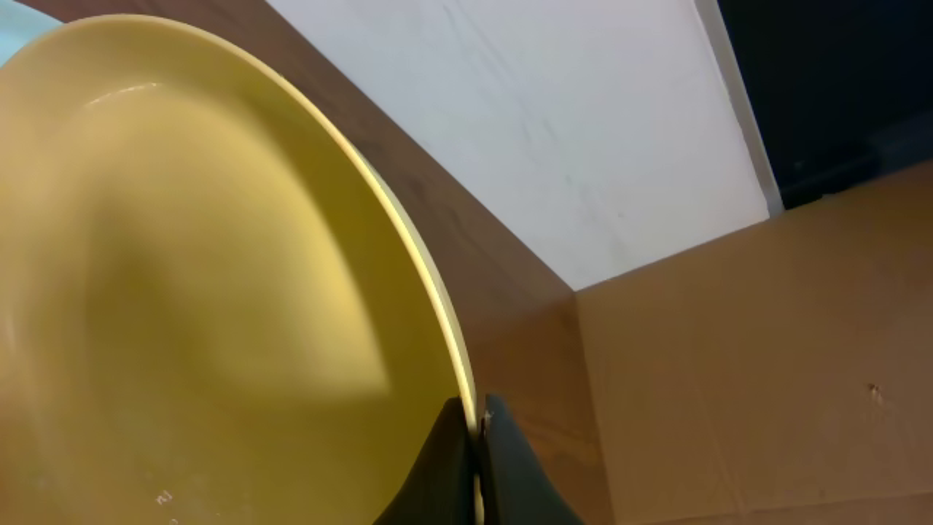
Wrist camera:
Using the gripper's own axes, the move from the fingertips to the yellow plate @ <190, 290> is 7.6 centimetres left, 0.9 centimetres up and 4.3 centimetres forward.
